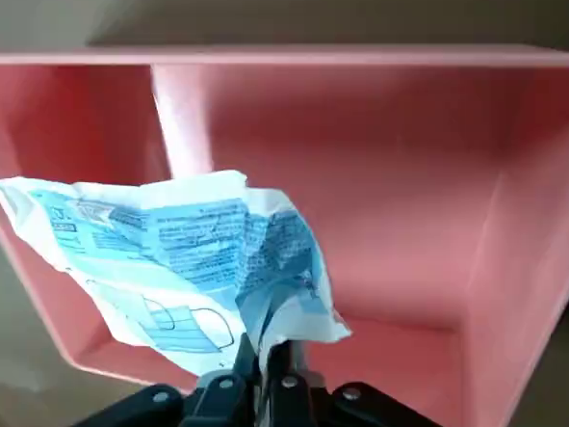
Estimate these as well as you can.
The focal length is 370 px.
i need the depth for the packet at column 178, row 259 About 14.4 cm from the camera.
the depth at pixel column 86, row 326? I'd estimate 30.9 cm.
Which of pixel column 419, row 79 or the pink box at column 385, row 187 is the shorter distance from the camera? Should be pixel column 419, row 79.
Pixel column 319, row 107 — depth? Somewhere near 24.5 cm.
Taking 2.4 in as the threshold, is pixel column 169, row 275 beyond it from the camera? Yes.
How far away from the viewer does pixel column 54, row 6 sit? 26.3 cm from the camera.
